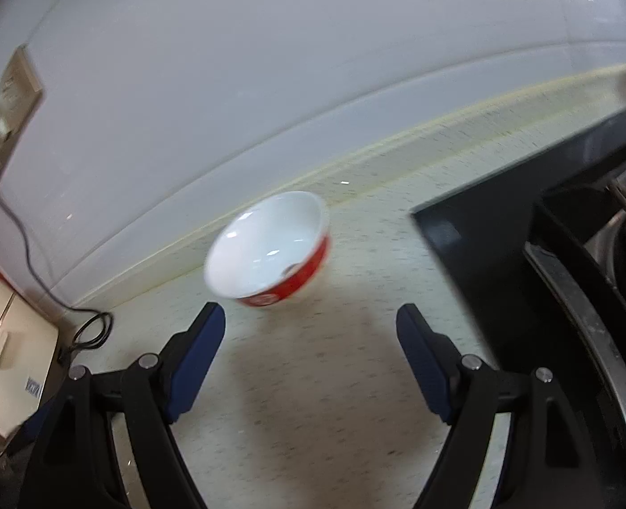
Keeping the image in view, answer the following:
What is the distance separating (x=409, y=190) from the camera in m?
0.272

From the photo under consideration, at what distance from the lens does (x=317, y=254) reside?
201mm

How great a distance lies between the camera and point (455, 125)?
0.875 ft

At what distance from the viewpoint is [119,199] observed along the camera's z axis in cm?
28.0

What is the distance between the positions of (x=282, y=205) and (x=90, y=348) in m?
0.405

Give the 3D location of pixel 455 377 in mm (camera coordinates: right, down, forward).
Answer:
(42, 37, 68)

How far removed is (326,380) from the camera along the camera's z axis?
183 millimetres

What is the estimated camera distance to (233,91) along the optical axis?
23.0 cm

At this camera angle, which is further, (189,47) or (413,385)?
(189,47)

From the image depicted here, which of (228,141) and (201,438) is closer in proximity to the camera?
(201,438)

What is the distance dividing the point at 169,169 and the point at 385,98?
25.3cm

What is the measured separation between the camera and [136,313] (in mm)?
338

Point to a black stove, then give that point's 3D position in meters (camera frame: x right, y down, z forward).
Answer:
[544, 242], at (0.152, -0.005, 0.134)

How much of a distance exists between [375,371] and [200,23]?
0.328m

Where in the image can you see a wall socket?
[6, 116]

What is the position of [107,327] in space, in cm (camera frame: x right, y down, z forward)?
(-33.4, 12.5, 34.8)

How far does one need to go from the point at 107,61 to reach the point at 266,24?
170 millimetres

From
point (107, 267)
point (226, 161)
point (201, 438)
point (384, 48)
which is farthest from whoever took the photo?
point (107, 267)

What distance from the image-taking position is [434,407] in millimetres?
71

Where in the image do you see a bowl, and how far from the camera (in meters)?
(269, 248), 0.256 meters
